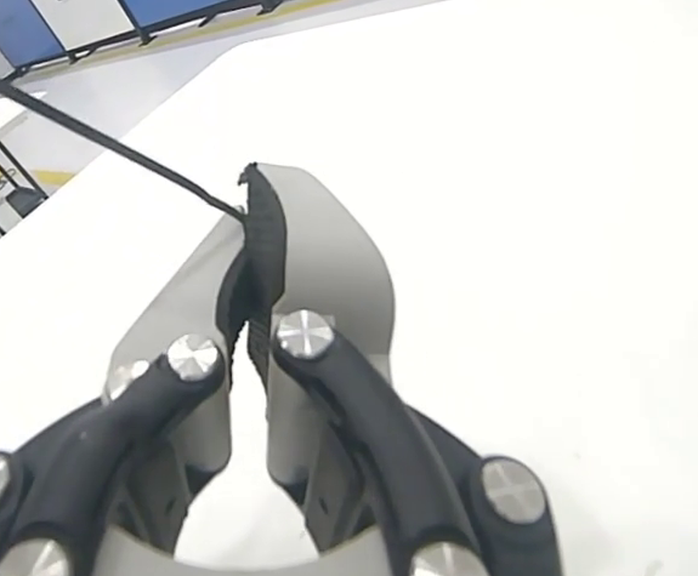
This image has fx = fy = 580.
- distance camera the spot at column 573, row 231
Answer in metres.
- 0.256 m
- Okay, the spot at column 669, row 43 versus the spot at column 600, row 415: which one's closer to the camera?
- the spot at column 600, row 415
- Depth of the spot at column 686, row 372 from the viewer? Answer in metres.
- 0.201 m
